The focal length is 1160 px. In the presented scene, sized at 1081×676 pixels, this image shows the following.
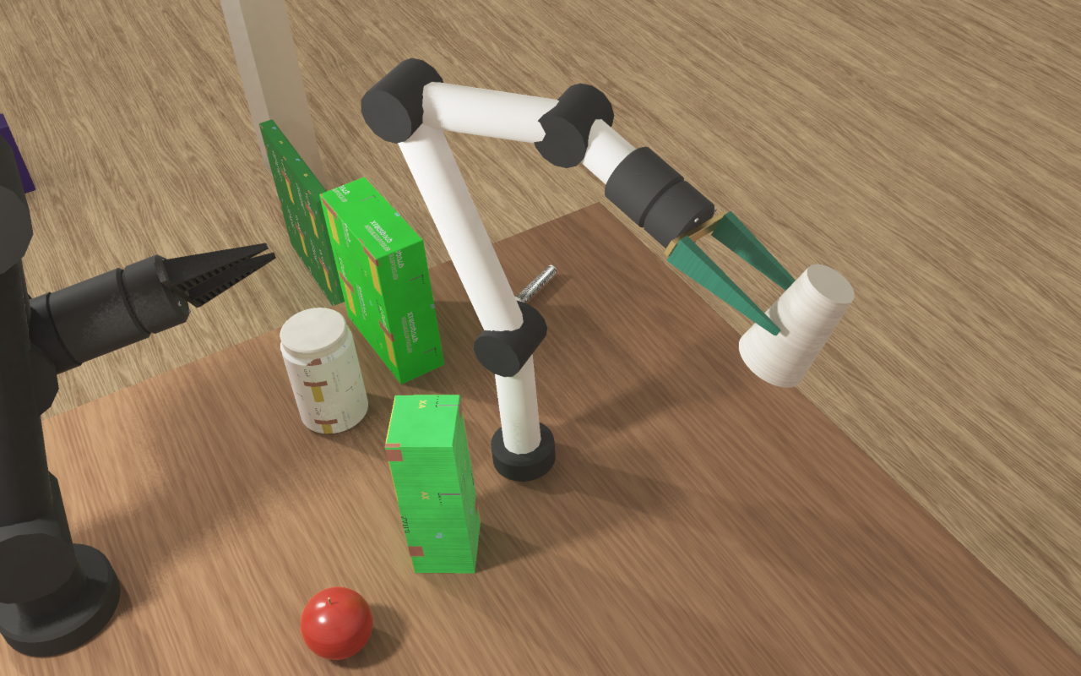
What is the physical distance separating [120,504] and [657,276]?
2.527 feet

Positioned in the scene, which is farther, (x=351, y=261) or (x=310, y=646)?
(x=351, y=261)

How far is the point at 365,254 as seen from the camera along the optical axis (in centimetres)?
140.8

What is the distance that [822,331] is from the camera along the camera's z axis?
1027 mm

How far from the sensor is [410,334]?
1.48m

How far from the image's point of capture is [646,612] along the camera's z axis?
48.84 inches

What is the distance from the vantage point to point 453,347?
1.56m

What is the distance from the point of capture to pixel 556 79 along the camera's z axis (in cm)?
363.7

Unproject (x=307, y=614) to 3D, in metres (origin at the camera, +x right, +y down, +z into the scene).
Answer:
(-0.239, 0.284, 1.194)

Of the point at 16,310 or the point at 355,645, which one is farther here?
the point at 355,645

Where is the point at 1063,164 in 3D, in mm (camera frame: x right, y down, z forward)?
(1411, -468, 3138)

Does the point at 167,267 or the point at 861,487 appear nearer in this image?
the point at 167,267

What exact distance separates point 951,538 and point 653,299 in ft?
1.71

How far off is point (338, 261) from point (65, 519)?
0.50m

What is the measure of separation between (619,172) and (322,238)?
67.13 inches

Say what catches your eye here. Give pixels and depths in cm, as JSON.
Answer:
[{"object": "bolt", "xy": [536, 284], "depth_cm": 162.2}]

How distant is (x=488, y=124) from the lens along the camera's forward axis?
1110 millimetres

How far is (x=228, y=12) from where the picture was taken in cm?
300.1
